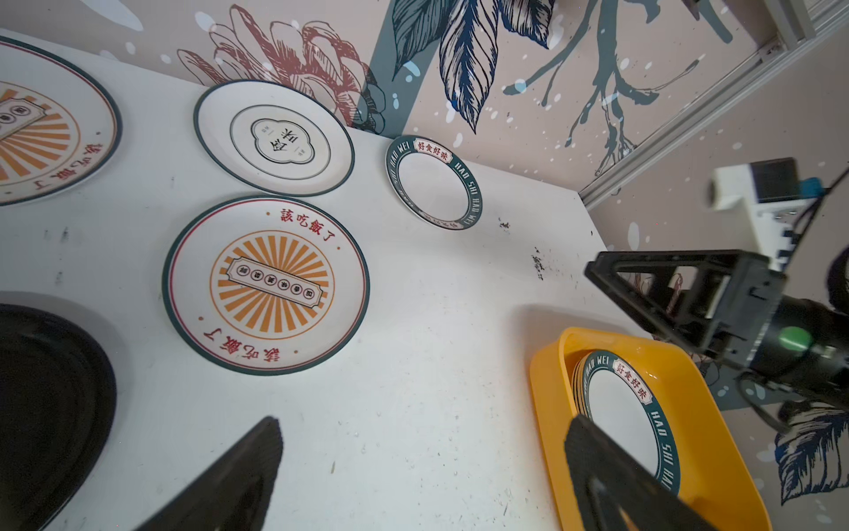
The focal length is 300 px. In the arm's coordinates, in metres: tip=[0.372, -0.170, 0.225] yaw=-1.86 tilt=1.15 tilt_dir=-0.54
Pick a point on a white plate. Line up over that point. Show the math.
White plate: at (269, 133)
Spot straight below the gripper: (297, 466)
Offset right in the image ≈ -0.111 m
Offset up in the image ≈ 0.330 m
Image right, in the arm's axes = (cos(yaw), sin(yaw)) = (cos(-1.86), sin(-1.86)) = (-0.285, -0.958)
Image up, in the arm's axes = (-sin(yaw), cos(yaw)) = (0.958, -0.285)
Move = offset right × image right + offset up × image up = -0.111 × (-0.285, -0.958) + 0.330 × (0.958, -0.285) = (0.348, 0.012) m
New position = tip + move = (0.372, -0.170) + (0.348, 0.012) = (0.720, -0.158) m
Distance to move = √(0.348² + 0.012²) = 0.348 m
Lined up before moving (within 0.02 m)? 0.348 ≥ 0.02, so no
